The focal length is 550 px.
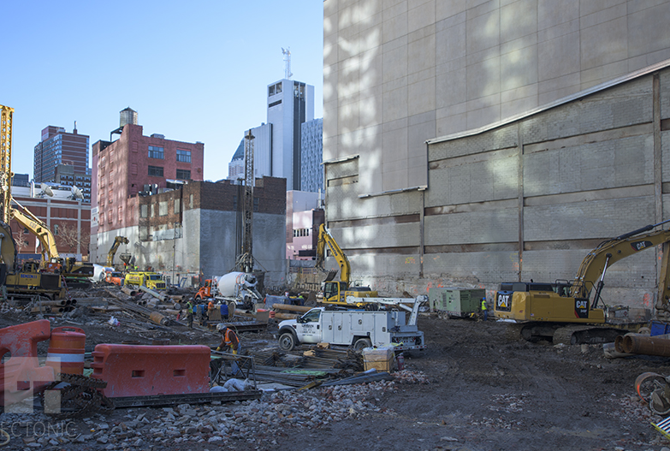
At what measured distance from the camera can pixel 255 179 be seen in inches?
2624

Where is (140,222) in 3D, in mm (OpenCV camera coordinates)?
(-25200, -324, 71415)

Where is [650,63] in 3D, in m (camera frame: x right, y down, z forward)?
(17.11, -8.76, 30.15)

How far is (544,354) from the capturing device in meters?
19.0

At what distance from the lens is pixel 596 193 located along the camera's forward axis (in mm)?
31879

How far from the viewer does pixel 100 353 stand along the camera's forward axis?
919 centimetres

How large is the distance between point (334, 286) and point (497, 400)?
1545 cm

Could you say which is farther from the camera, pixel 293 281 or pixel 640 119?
pixel 293 281

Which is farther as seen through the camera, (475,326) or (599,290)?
(475,326)

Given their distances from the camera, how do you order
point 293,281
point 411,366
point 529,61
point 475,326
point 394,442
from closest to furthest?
point 394,442
point 411,366
point 475,326
point 529,61
point 293,281

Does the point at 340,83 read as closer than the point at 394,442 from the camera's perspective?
No

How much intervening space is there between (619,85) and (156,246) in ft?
180

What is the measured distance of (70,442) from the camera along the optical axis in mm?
7662

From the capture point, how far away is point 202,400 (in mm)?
9965

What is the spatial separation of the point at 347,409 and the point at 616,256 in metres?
15.8

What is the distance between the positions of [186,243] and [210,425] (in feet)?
184

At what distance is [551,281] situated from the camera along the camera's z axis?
3397 cm

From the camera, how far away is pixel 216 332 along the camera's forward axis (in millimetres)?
24064

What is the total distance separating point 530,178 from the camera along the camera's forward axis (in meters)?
35.2

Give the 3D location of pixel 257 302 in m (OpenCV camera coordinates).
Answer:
(-4.78, 4.73, 33.83)

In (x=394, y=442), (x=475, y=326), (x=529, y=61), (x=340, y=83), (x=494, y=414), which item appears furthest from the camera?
(x=340, y=83)

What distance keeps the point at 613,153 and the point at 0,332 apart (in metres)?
31.4

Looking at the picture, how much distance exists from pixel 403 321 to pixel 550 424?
775 centimetres
